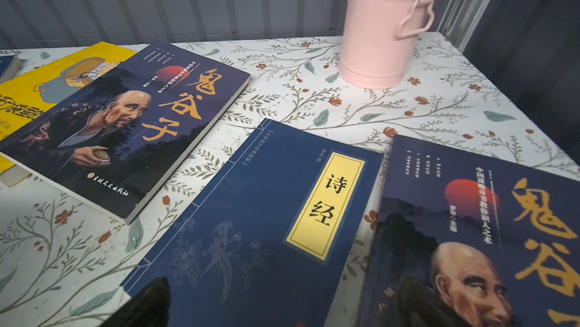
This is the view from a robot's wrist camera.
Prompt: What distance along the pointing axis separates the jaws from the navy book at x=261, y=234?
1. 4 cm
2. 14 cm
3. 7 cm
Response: 3

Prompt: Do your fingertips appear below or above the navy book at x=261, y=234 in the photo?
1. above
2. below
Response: 2

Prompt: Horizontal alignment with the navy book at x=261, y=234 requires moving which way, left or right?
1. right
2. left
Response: 2

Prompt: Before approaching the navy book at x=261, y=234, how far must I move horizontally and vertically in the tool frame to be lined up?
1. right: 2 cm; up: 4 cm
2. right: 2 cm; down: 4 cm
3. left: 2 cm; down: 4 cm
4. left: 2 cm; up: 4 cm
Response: 3

